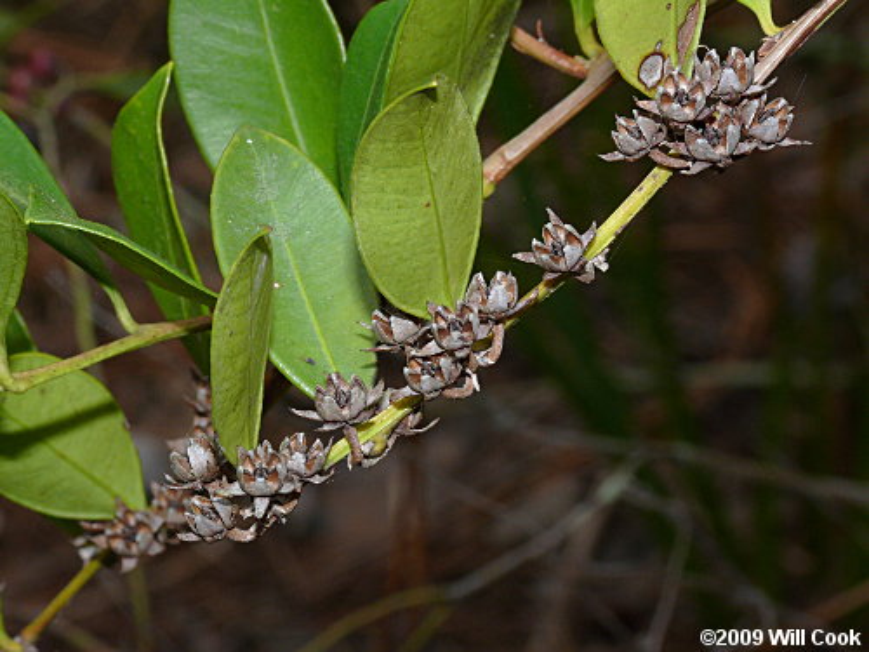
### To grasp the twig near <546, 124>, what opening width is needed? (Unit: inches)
Approx. 0.1 inches

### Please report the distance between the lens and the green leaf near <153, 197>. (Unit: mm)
Approx. 209 millimetres

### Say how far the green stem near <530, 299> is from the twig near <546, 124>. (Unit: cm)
Approx. 3.5 centimetres

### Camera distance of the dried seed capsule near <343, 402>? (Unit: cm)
Approx. 18.9 centimetres

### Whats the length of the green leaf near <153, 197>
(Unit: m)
Approx. 0.035 metres

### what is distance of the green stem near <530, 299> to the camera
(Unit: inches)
Approx. 7.3 inches

